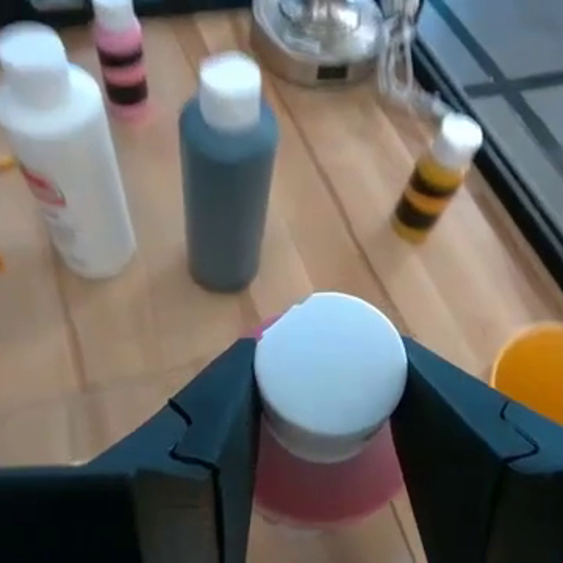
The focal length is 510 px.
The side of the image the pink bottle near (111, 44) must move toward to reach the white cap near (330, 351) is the right.
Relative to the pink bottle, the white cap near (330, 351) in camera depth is closer.
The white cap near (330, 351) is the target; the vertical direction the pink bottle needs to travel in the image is down.
